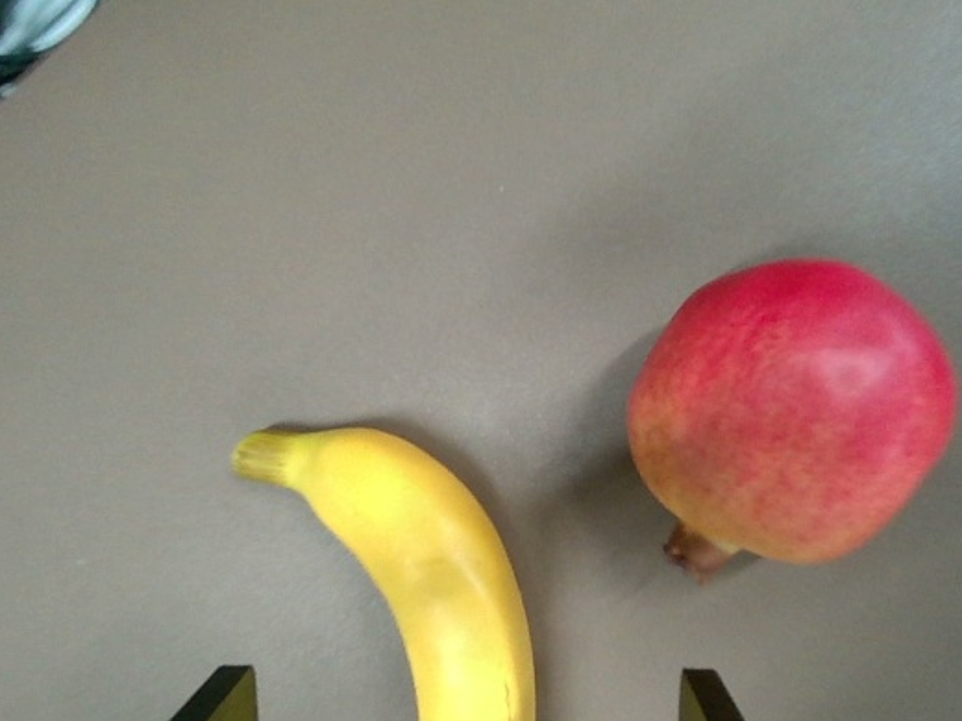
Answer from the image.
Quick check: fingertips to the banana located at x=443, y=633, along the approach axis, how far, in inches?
About 1.6 in along the axis.
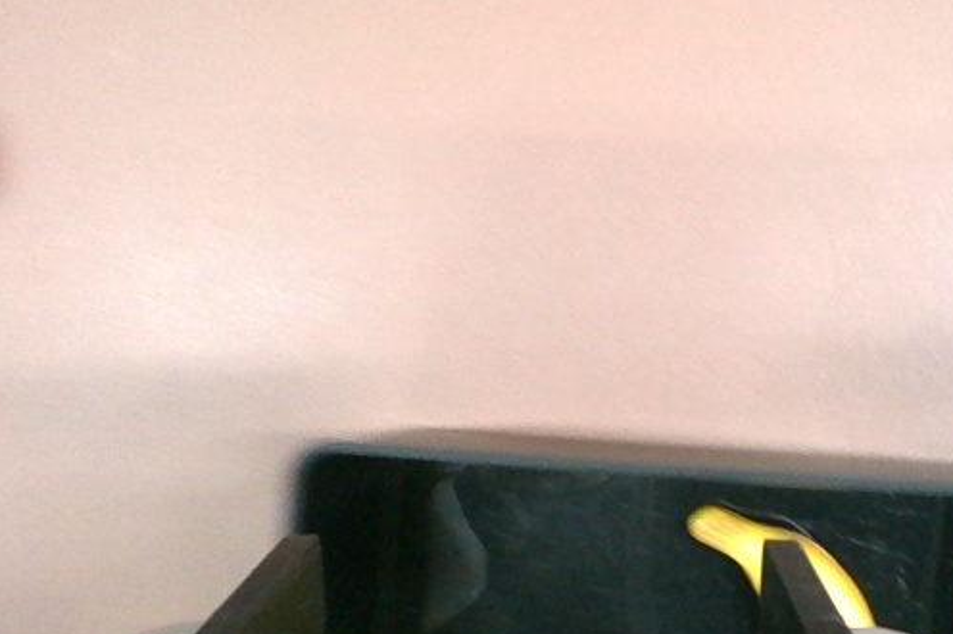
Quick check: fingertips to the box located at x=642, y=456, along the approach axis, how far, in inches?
About 7.2 in along the axis.
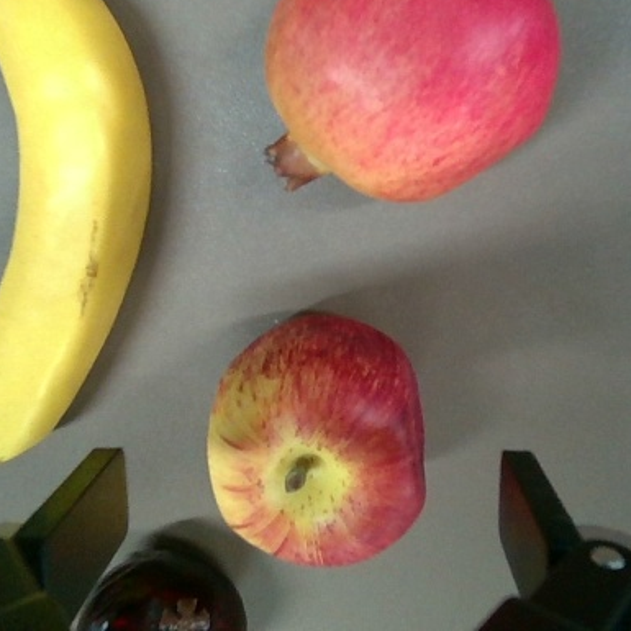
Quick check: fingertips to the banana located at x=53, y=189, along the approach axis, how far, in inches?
About 1.5 in along the axis.
